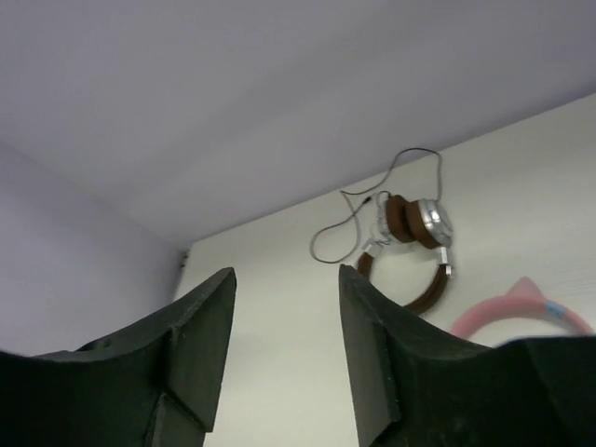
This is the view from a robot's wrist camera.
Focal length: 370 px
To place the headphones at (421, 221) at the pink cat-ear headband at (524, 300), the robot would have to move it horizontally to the right in the image.
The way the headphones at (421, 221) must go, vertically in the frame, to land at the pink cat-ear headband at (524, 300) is down.
